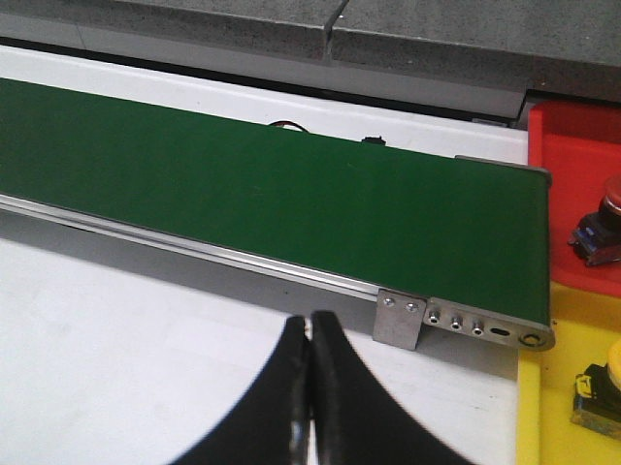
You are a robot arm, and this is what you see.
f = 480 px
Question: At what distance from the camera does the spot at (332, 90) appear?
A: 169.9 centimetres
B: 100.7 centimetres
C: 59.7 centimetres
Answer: C

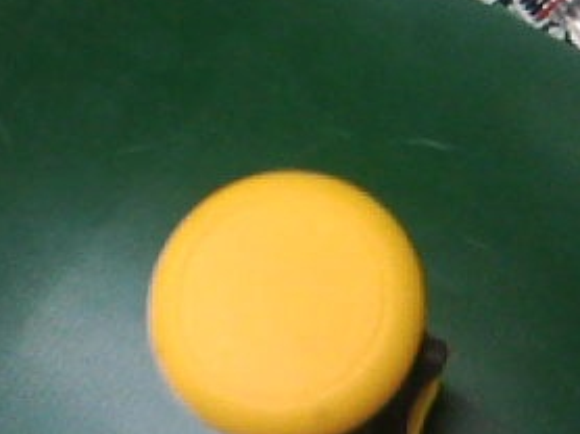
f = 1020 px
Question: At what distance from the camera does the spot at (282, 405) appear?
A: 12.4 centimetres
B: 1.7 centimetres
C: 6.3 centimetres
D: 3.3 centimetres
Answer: A

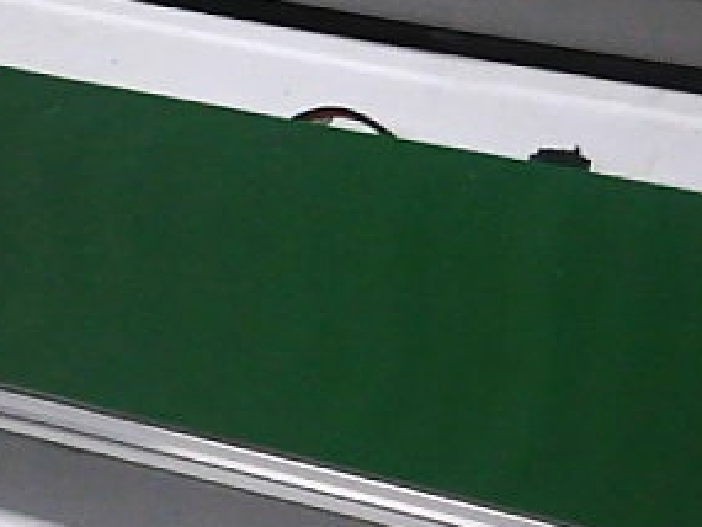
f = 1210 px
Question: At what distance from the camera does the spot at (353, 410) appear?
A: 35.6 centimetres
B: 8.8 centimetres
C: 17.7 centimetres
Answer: A

